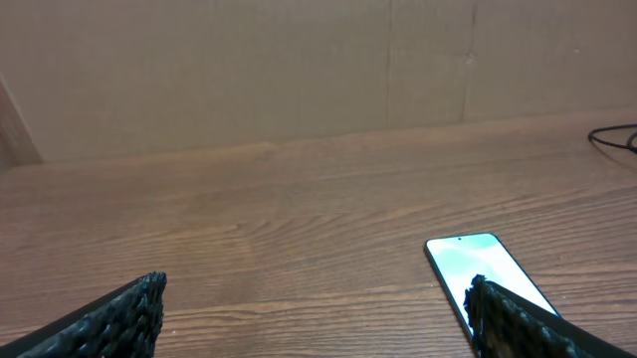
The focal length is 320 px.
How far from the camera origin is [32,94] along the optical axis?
53.9cm

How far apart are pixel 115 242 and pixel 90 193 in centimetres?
16.5

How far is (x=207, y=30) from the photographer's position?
1.669ft

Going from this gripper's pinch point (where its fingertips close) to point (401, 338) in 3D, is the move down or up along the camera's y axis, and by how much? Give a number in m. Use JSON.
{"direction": "down", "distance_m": 0.093}

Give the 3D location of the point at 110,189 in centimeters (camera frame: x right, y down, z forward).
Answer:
(-32.7, 1.5, 50.3)

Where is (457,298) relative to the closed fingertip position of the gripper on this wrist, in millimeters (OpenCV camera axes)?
(120, 69, 182)

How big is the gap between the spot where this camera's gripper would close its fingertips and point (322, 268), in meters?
0.238

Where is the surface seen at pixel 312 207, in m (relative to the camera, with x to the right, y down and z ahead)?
(-0.009, 0.036, 0.420)

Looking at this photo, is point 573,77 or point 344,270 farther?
point 573,77

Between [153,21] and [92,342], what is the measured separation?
556 mm

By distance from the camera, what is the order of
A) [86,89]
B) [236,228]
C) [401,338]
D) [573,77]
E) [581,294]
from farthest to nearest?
[573,77] > [86,89] > [236,228] > [581,294] > [401,338]

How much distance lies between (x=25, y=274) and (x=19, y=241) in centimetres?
8.4

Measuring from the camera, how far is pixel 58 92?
1.770 ft

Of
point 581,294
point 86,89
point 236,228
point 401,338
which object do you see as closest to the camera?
point 401,338

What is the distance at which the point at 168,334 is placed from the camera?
276 mm

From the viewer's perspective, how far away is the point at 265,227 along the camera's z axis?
393 mm

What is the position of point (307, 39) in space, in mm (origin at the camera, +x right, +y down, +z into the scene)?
(-20, -229, 526)

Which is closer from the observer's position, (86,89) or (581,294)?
(581,294)

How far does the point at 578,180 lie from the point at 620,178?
0.171 feet

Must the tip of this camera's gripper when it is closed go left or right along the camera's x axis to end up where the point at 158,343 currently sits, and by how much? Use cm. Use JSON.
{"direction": "left", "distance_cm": 13.4}

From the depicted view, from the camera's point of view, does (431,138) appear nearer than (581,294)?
No

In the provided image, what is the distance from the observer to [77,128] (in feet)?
1.876

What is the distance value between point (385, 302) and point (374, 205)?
146 mm

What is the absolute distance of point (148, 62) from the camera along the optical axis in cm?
52.6

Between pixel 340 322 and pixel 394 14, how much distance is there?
1.539 feet

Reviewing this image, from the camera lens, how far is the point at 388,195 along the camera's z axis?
0.428 m

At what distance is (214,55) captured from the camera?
1.730 feet
